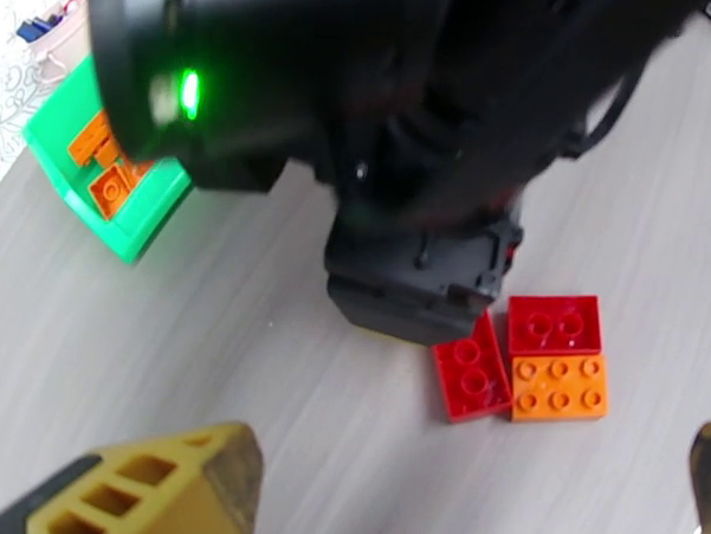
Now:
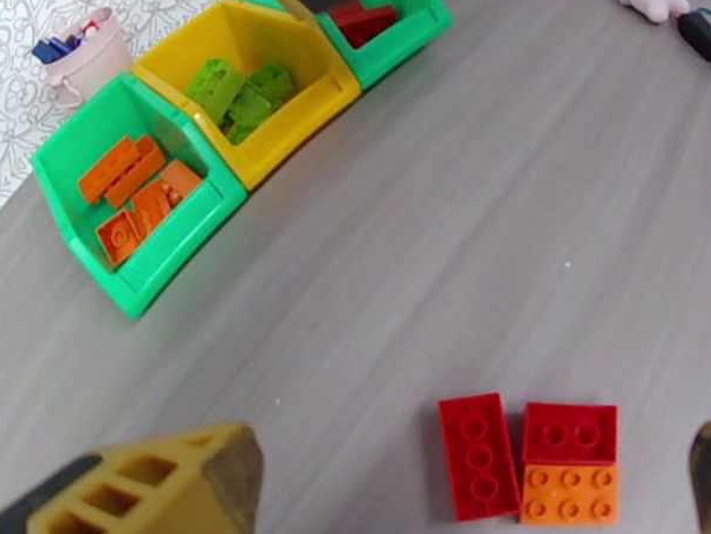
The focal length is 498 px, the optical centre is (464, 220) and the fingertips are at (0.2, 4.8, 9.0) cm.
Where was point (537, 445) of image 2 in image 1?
[522, 337]
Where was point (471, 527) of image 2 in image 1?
[466, 428]
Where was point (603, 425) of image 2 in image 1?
[586, 315]
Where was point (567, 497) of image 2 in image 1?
[556, 388]
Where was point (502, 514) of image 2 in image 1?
[493, 408]
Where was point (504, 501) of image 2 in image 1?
[495, 395]
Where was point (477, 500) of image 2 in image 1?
[468, 395]
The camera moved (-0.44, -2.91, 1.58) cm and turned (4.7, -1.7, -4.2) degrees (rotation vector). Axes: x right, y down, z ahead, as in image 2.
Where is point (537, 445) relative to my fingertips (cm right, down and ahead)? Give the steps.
In image 1: (522, 337)
Lens distortion: too large to triangulate
Estimated depth ≈ 22.5 cm
Right of the camera ≈ 3.6 cm
Down from the camera ≈ 11.1 cm
From the fingertips = (right, down, depth) - fingertips = (3.6, 11.1, 22.5) - (0.2, 4.8, 9.0) = (3.4, 6.3, 13.5) cm
If I closed now, would that point be between the fingertips? no
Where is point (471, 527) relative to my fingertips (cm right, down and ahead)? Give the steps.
In image 1: (466, 428)
Lens distortion: too large to triangulate
Estimated depth ≈ 21.7 cm
Right of the camera ≈ 0.3 cm
Down from the camera ≈ 15.8 cm
From the fingertips = (right, down, depth) - fingertips = (0.3, 15.8, 21.7) - (0.2, 4.8, 9.0) = (0.1, 11.0, 12.7) cm
If I closed now, would that point be between the fingertips? no
